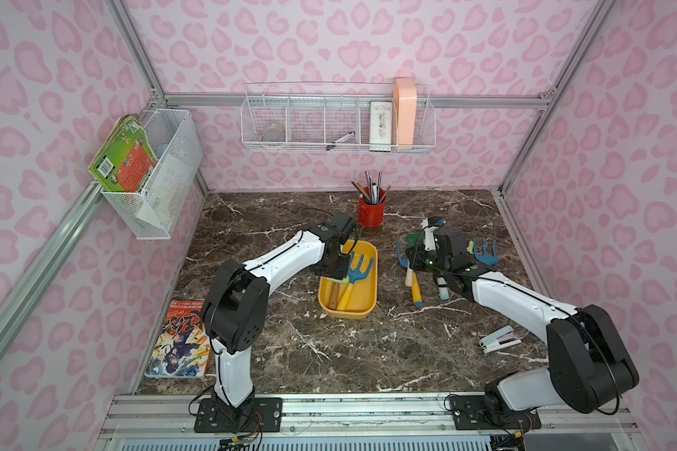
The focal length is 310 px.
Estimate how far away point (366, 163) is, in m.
1.181
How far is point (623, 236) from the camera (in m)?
0.769
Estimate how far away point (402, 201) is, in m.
1.201
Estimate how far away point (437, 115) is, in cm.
102.8
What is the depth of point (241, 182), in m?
1.253
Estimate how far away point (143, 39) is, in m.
0.846
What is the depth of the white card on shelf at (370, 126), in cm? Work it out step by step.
Edges: (370, 101), (370, 150)
Actual size ~ 14.4 cm
Size in pixels = 150 - 101 = 49 px
Distance from the camera = focal length * actual size / size in pixels = 310 * 14.4 / 49 = 91.1 cm
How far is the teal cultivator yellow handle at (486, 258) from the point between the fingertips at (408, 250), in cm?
31.4
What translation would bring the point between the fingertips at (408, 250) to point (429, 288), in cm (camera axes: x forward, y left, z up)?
4.8, -7.7, -12.2
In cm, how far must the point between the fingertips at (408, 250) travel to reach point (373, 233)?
20.9
